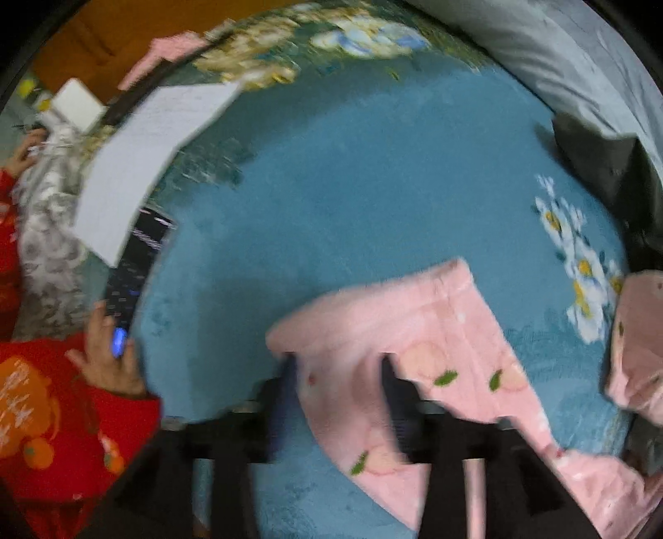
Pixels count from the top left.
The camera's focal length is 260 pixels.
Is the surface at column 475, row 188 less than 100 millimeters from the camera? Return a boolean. false
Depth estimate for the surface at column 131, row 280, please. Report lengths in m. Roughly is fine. 0.20 meters
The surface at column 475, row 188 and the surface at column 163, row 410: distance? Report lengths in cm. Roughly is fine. 36 centimeters
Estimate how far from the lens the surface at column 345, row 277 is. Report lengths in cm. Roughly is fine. 19 centimeters
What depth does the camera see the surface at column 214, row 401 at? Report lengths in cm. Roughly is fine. 18 centimeters
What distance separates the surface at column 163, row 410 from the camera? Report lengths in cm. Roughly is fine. 18 centimeters
